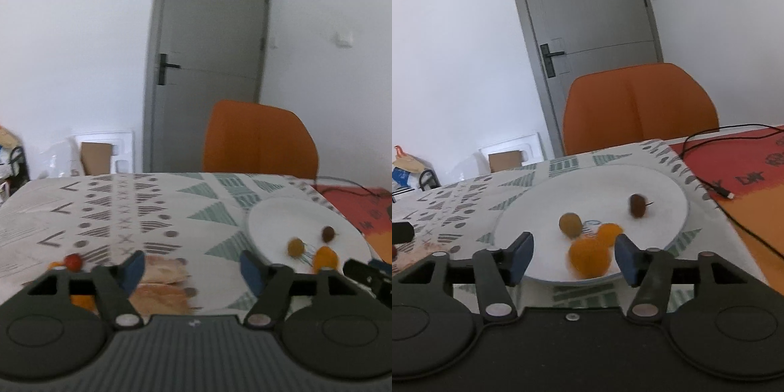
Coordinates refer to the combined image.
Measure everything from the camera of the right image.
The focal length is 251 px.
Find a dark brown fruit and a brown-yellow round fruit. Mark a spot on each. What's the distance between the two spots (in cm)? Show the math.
Dark brown fruit: at (637, 205), depth ≈ 26.3 cm
Brown-yellow round fruit: at (571, 224), depth ≈ 26.8 cm
Offset in the image plane ≈ 7.5 cm
Depth offset = 26.8 - 26.3 = 0.5 cm
Distance = √(offset in the image plane² + depth offset²) = √(7.5² + 0.5²) = 7.5 cm
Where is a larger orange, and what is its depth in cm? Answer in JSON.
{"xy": [590, 257], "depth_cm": 20.0}
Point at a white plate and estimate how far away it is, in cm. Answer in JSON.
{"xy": [632, 178], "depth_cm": 31.2}
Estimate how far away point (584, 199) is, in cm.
32.4
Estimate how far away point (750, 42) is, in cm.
62.0
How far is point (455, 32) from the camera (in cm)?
141.6
